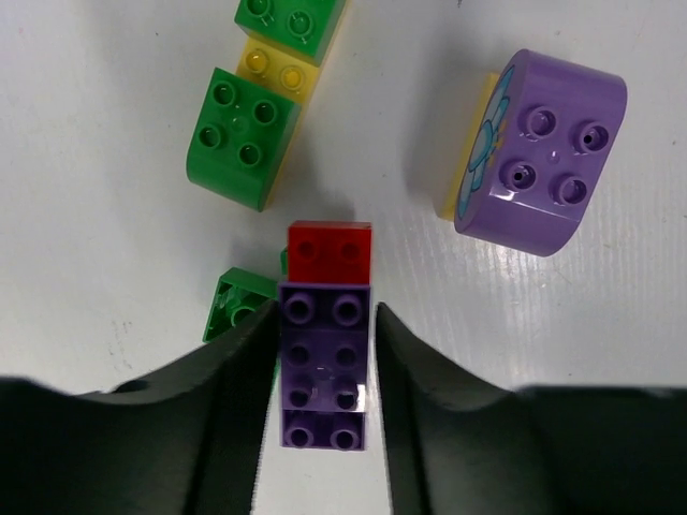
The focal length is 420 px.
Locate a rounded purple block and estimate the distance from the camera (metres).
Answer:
(547, 145), 0.125 metres

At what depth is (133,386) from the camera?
7.7cm

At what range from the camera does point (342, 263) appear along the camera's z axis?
15.5 centimetres

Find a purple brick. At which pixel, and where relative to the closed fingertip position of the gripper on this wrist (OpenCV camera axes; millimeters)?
(324, 376), offset (0, 23, -4)

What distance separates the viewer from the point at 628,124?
17.5cm

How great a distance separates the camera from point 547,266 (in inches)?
7.53

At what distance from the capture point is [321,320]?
0.142 meters

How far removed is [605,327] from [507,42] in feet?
0.447

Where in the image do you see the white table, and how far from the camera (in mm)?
(97, 215), 197 mm

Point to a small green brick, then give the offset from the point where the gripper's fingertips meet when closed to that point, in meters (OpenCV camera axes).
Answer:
(238, 304), offset (-0.039, 0.002, 0.034)

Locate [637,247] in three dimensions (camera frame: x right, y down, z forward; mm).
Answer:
(133, -6, 187)

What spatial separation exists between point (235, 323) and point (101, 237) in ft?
0.261

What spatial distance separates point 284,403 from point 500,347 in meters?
0.111

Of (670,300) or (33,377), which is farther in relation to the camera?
(33,377)

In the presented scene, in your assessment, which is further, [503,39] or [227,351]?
[503,39]

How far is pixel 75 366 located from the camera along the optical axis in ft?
0.710

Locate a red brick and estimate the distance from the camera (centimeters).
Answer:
(331, 251), 15.5 centimeters

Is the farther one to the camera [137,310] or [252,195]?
[137,310]

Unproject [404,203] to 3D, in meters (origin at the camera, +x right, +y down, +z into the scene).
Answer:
(0.028, -0.025, 0.188)

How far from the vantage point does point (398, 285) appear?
0.197 meters

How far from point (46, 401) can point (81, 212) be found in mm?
189

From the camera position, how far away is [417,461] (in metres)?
0.062
